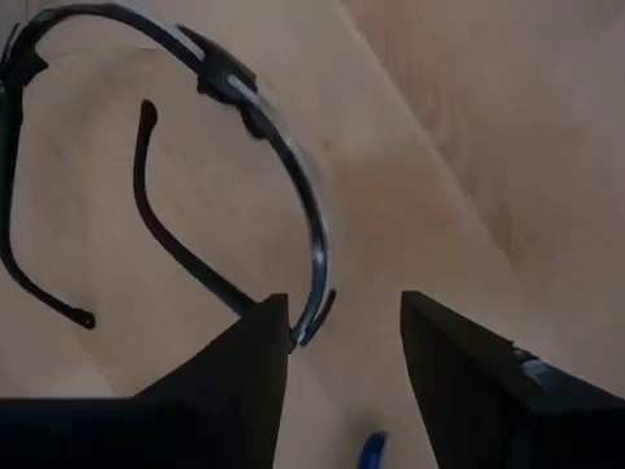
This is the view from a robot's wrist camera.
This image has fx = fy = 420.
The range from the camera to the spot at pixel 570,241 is 15.2 centimeters.
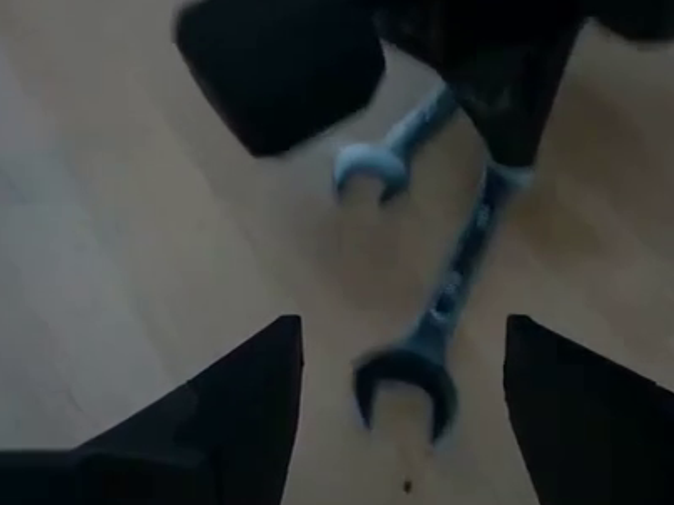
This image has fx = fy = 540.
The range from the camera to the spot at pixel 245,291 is 18.3 centimeters.
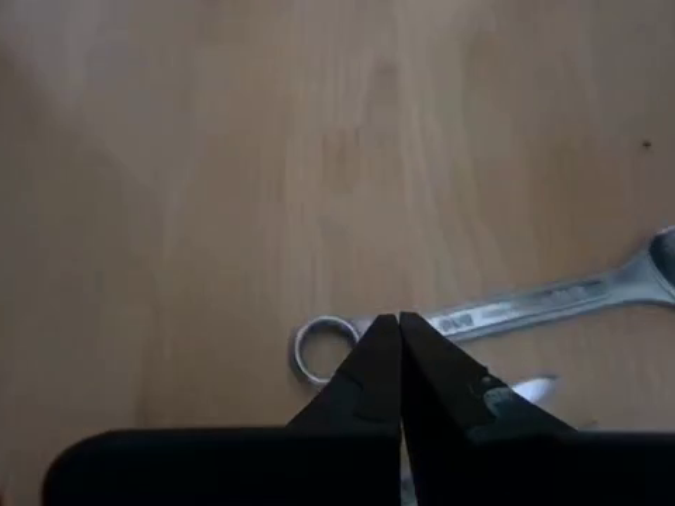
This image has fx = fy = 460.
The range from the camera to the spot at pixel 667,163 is 15.6 centimeters.
